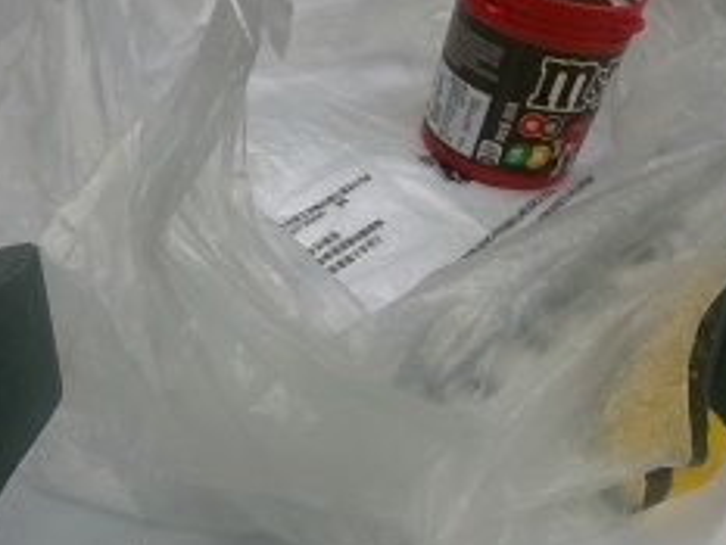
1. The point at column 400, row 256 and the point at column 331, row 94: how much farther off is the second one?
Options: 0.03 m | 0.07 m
0.07 m
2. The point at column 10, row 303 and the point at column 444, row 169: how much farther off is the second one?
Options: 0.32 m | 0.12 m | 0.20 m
0.20 m
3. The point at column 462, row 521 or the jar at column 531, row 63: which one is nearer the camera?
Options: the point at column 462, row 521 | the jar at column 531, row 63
the point at column 462, row 521
